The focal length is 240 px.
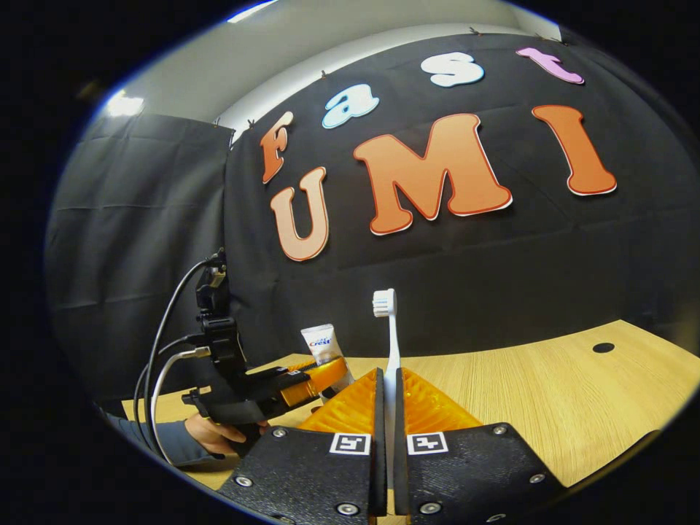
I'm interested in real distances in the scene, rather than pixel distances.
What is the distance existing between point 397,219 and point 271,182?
25.84 inches

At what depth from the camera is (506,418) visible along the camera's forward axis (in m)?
0.18

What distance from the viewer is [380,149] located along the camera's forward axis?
0.57m

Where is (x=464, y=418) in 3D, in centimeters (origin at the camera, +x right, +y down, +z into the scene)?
(4.6, 7.6, 6.9)

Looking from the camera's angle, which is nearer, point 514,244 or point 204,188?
point 514,244

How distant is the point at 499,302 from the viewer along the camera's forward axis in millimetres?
434

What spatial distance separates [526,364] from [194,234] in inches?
52.29

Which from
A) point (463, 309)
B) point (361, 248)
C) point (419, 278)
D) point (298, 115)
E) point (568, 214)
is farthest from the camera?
point (298, 115)

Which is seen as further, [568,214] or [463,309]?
[463,309]

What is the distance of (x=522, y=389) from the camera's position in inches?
9.34

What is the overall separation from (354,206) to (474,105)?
0.47m

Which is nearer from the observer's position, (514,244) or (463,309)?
(514,244)

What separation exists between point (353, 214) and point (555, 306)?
0.59 metres

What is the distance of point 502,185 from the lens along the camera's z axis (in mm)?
400

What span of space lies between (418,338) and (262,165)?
1062 mm

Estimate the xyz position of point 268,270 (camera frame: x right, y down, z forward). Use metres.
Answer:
(-0.341, 0.037, 0.935)

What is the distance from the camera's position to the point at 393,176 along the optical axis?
55.6 centimetres

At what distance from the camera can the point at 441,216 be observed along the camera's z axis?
500 mm

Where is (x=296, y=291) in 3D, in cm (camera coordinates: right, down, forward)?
(-20.1, 11.9, 84.9)

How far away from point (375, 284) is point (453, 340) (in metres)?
0.27

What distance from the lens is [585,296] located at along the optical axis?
30.5cm

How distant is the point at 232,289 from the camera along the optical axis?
1.03 metres

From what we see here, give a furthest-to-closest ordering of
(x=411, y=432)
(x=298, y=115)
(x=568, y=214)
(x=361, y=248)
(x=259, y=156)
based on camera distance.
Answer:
(x=259, y=156) → (x=298, y=115) → (x=361, y=248) → (x=568, y=214) → (x=411, y=432)
